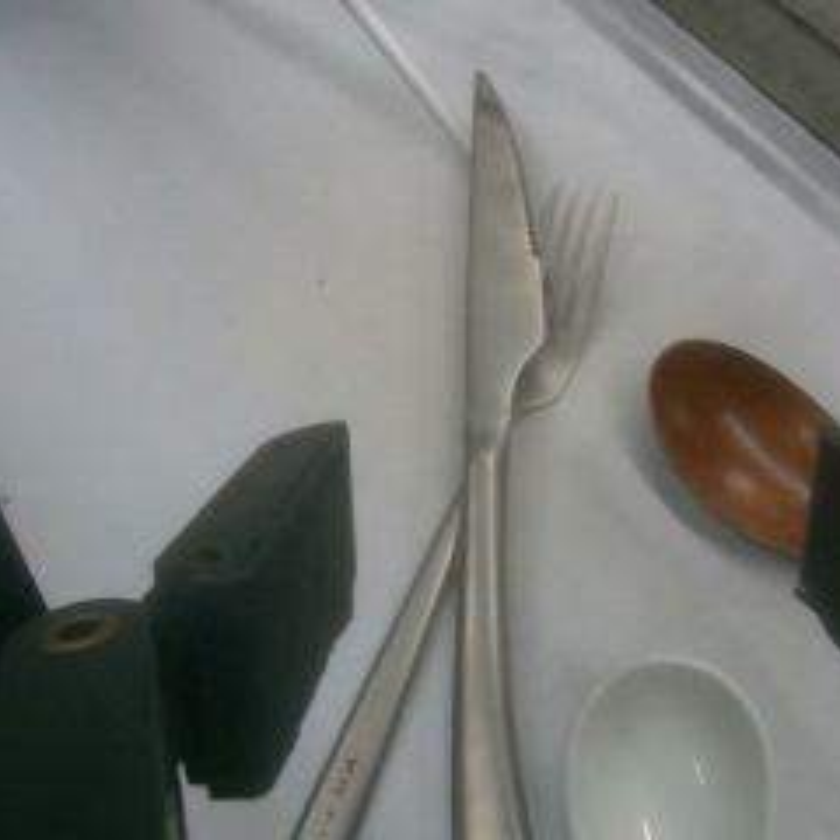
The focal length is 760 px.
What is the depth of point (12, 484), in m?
0.199
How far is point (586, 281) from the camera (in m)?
0.224
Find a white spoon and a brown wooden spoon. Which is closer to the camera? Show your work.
White spoon: at (666, 754), depth ≈ 15.8 cm
Brown wooden spoon: at (740, 421), depth ≈ 18.4 cm
Compare the depths: 15.8 < 18.4
Closer: white spoon
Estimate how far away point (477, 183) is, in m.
0.218
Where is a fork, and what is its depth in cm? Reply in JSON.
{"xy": [568, 267], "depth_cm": 22.6}
